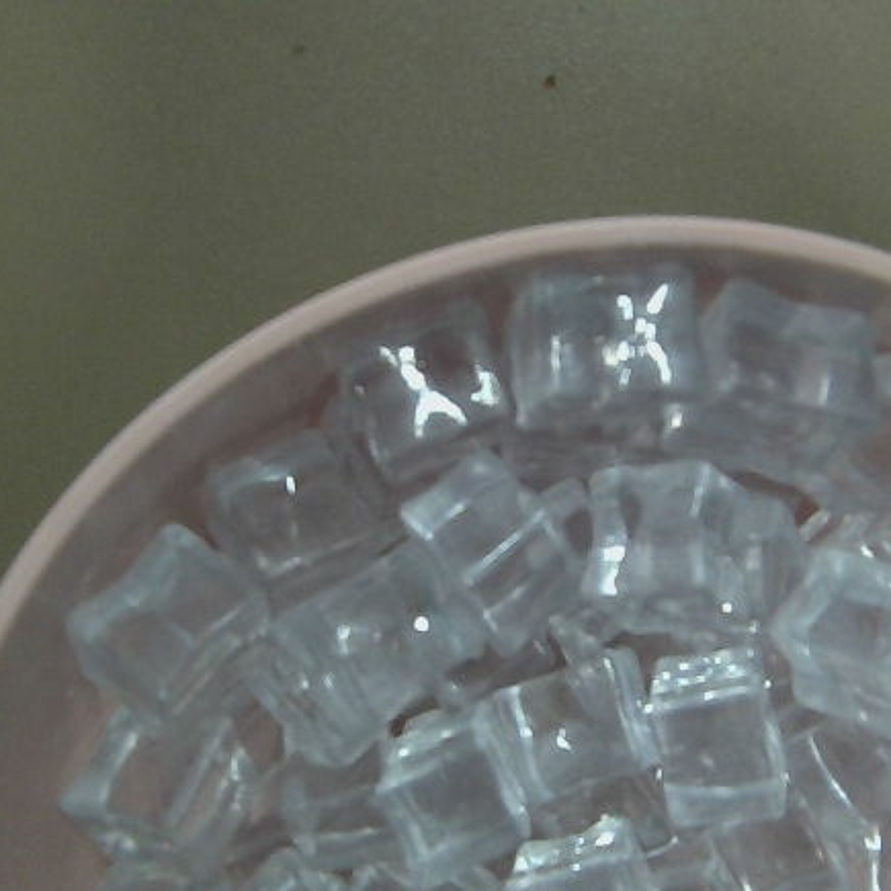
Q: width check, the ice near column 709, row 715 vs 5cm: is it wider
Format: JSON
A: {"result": false}
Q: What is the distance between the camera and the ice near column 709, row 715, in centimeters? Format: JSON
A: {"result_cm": 16.7}
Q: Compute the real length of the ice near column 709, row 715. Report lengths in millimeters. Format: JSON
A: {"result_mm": 31}
